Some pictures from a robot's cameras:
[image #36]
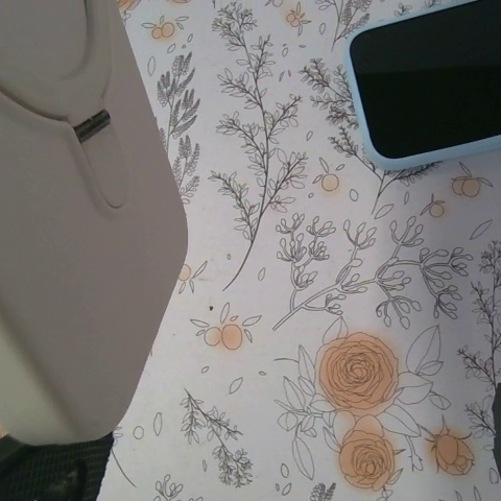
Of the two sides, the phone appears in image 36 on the right.
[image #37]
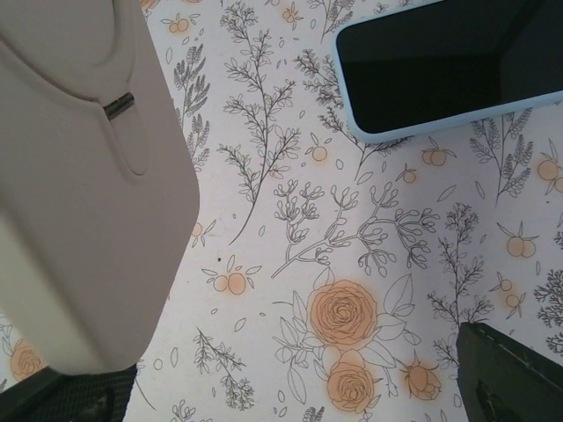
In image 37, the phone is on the right.
